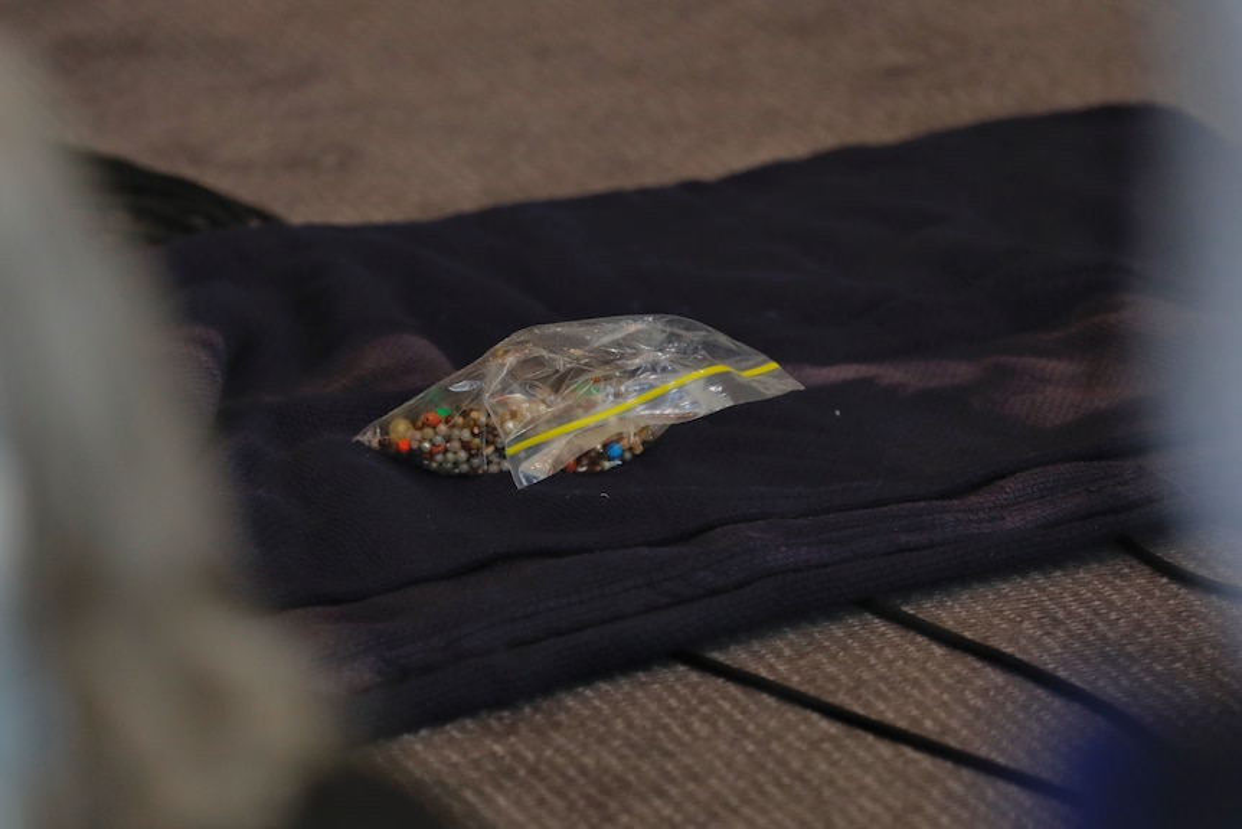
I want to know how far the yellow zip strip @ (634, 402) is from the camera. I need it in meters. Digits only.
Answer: 0.702
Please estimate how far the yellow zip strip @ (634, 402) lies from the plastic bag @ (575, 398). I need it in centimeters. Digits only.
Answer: 1.9
